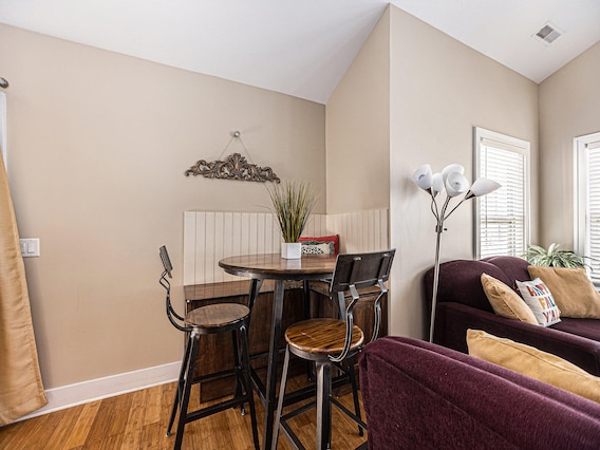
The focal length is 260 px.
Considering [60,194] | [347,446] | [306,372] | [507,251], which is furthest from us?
[507,251]

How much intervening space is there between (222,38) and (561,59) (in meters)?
3.55

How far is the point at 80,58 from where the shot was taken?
6.36 ft

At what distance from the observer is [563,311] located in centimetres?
210

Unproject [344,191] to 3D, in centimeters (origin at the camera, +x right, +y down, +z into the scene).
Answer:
(45, -33, 264)

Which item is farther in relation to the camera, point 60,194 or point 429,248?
point 429,248

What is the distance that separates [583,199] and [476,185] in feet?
6.33

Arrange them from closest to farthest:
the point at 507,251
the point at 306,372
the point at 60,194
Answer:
the point at 60,194, the point at 306,372, the point at 507,251

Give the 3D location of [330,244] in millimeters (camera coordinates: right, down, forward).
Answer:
(285, 182, 2474)

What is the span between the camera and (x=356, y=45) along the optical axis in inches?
93.7

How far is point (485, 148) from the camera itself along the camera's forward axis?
8.76 ft

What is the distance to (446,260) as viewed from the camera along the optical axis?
2365 mm

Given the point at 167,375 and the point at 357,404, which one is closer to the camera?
the point at 357,404

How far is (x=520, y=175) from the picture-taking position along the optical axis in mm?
2937

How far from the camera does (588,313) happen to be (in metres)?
2.06

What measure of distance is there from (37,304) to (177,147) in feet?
4.82

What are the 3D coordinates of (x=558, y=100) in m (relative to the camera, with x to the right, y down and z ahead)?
(2.95, -1.42, 2.97)

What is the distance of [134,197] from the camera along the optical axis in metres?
2.10

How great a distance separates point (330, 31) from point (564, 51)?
2.59 m

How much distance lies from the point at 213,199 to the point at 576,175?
151 inches

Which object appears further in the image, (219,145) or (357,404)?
(219,145)

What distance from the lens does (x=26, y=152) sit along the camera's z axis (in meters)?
1.80

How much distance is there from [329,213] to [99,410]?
95.8 inches
